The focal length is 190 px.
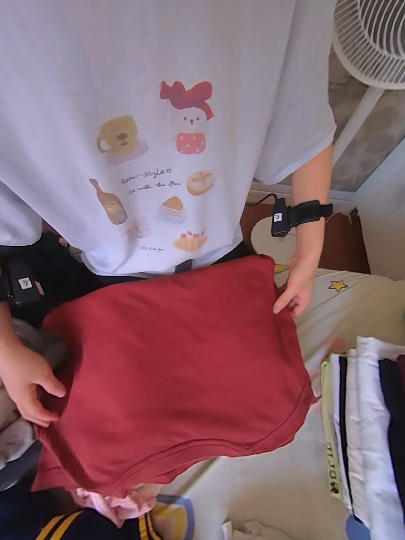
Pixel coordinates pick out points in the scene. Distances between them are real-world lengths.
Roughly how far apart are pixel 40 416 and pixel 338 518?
20.77 inches

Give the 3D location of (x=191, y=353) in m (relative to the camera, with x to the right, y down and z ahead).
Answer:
(-0.019, 0.142, 0.322)

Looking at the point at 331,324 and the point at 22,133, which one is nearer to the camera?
the point at 22,133

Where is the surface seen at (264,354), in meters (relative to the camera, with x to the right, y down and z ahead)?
(0.102, 0.140, 0.310)

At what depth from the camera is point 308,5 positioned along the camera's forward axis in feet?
0.503

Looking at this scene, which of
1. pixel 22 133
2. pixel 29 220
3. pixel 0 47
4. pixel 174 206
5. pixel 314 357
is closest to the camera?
pixel 0 47

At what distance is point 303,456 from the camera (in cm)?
36.1

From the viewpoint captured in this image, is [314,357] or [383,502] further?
[314,357]

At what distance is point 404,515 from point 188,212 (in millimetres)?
471

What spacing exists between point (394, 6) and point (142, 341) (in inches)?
27.24

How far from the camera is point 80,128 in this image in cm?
15.4

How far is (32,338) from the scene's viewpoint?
36.2 centimetres

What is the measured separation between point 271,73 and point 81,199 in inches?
9.23

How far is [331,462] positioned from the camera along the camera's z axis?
0.344m

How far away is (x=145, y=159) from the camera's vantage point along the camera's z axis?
196mm

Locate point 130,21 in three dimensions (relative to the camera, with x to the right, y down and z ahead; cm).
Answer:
(-4.6, -15.9, 12.1)

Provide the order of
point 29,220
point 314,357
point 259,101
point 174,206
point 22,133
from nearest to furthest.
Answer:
point 22,133
point 259,101
point 174,206
point 29,220
point 314,357

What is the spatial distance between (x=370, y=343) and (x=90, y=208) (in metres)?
0.468

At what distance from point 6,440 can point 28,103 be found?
1.585 ft

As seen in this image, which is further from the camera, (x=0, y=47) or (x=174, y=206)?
(x=174, y=206)

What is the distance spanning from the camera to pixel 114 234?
27.4 centimetres

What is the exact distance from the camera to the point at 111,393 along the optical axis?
30.5cm

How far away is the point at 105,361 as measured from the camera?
1.059ft
